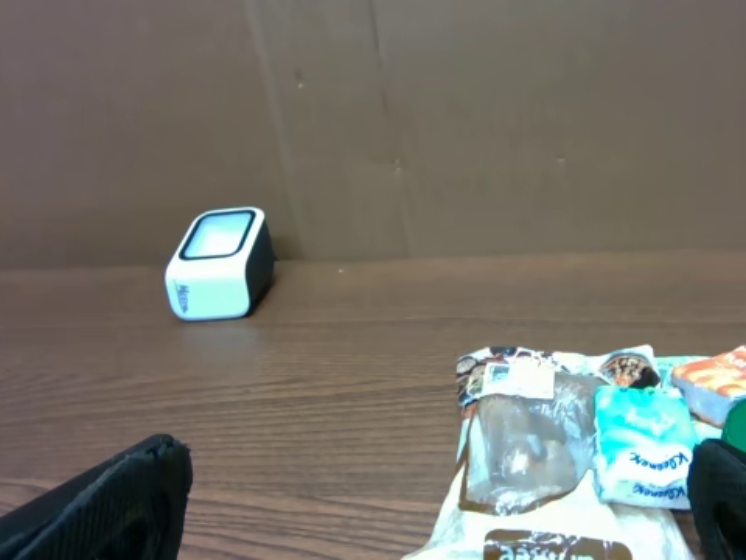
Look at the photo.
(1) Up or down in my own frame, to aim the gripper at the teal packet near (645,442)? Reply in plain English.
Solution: To aim directly at the teal packet near (645,442), the end effector must shift, in its own frame, down.
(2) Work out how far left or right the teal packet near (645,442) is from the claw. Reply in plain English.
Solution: The left/right gap between the gripper fingers and the teal packet near (645,442) measures 103 mm right.
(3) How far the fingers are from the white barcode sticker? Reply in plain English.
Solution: The gap from the gripper tips to the white barcode sticker is around 262 mm.
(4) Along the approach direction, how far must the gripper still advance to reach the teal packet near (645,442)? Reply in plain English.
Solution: The fingertips would draw even with the teal packet near (645,442) after a forward move of 134 mm.
